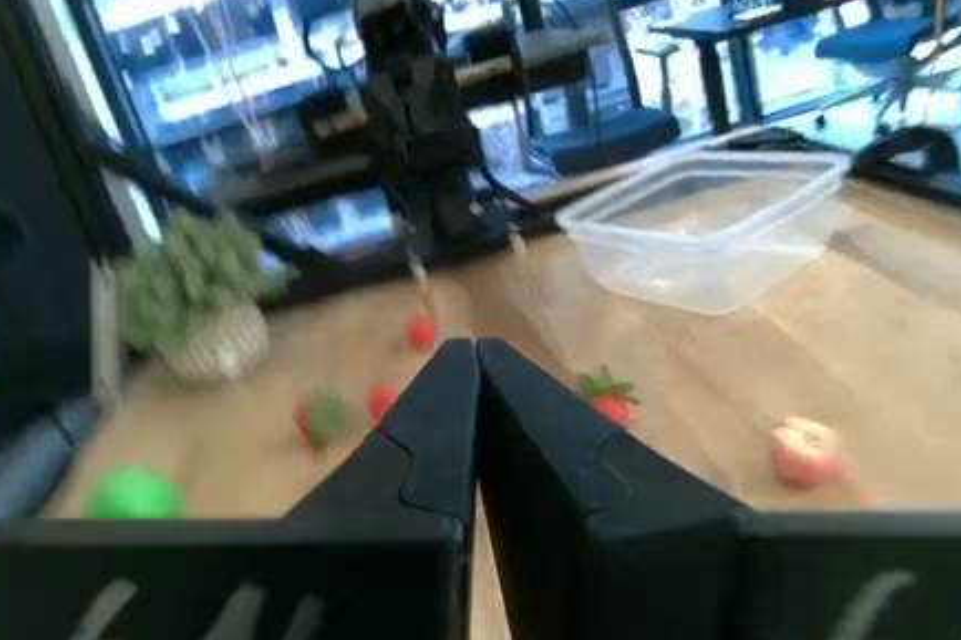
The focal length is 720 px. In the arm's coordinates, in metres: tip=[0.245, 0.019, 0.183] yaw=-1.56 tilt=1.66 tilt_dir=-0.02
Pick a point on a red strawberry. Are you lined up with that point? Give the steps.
Red strawberry: at (607, 388)
Going straight down, the gripper lands: below the image
Error right in the image ≈ 0.060 m
Error up in the image ≈ 0.317 m
Image right, in the arm's axes = (cos(yaw), sin(yaw)) = (cos(-1.56), sin(-1.56)) = (0.011, -1.000)
Image up, in the arm's axes = (-sin(yaw), cos(yaw)) = (1.000, 0.011)
Move = error right * image right + error up * image up = 0.060 * (0.011, -1.000) + 0.317 * (1.000, 0.011) = (0.318, -0.057) m
Goal = tip + move = (0.245, 0.019) + (0.318, -0.057) = (0.563, -0.038) m
Distance to move = sqrt(0.318^2 + (-0.057)^2) = 0.323 m
Lined up (within 0.02 m)? 0.323 >= 0.02, so no
